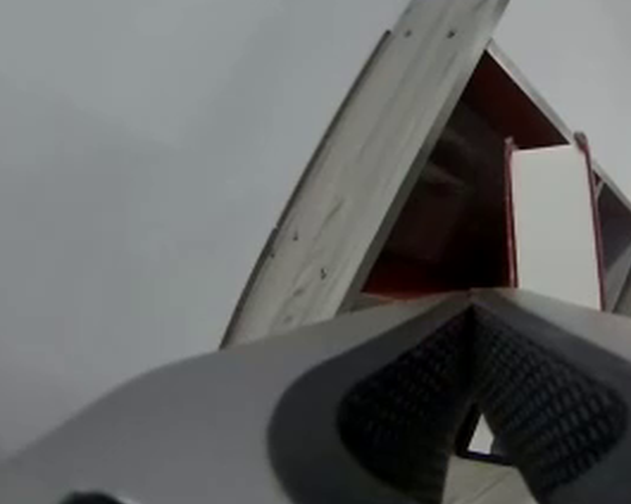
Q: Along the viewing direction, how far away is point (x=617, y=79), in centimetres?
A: 49.6
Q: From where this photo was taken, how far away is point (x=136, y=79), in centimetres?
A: 26.2
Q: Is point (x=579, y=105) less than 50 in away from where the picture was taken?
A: Yes.
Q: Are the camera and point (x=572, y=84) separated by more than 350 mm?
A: Yes.
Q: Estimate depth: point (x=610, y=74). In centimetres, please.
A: 47.7
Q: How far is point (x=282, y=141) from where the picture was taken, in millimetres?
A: 327
